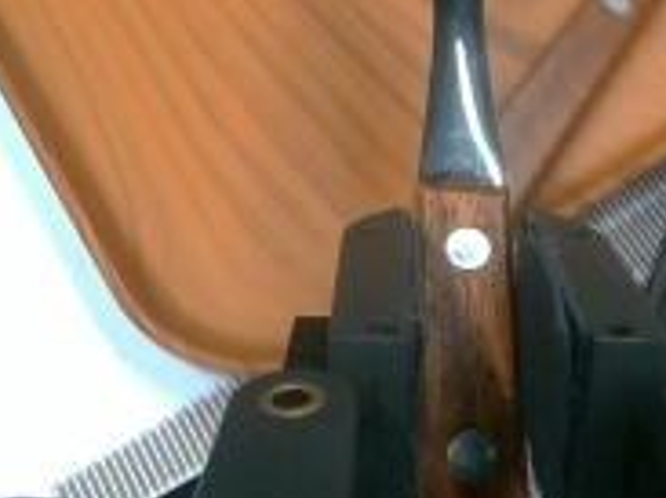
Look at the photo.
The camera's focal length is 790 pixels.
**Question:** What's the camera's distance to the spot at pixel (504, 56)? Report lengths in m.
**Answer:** Approx. 0.177 m

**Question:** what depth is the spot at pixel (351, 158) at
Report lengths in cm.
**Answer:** Approx. 17.0 cm

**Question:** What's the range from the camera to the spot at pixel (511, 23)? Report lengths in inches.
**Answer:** Approx. 7.1 in

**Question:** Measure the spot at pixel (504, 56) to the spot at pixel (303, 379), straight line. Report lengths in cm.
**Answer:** Approx. 12.3 cm

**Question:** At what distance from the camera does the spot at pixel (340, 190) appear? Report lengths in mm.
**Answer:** Approx. 167 mm

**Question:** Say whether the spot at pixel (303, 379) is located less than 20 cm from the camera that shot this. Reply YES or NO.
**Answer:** YES

